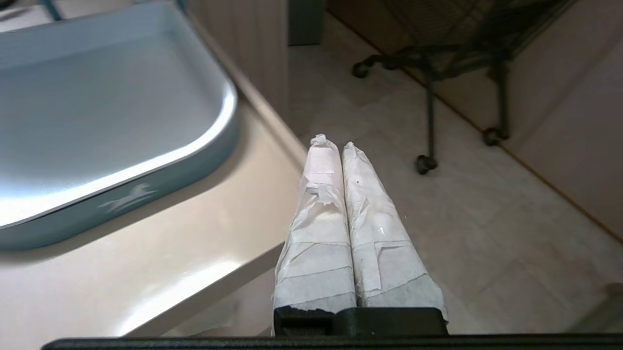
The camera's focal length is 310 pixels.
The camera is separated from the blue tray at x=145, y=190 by 35.8 centimeters.
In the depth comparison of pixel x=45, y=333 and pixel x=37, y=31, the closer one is pixel x=45, y=333.
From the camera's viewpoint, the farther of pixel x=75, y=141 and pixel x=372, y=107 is pixel x=372, y=107.
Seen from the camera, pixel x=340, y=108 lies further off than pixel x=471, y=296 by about 51.0 centimeters.
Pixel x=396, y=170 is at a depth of 157.9 centimeters.
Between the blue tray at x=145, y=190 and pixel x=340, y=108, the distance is 151.8 centimeters.
